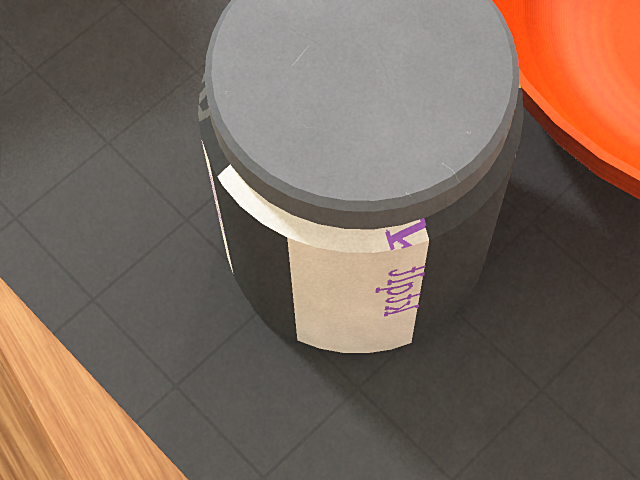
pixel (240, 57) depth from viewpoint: 316 mm.
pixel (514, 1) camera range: 428 mm.
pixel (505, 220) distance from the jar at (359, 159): 127 mm.
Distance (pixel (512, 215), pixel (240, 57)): 140 mm.
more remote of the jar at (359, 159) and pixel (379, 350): Pixel (379, 350).
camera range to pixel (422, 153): 304 mm.
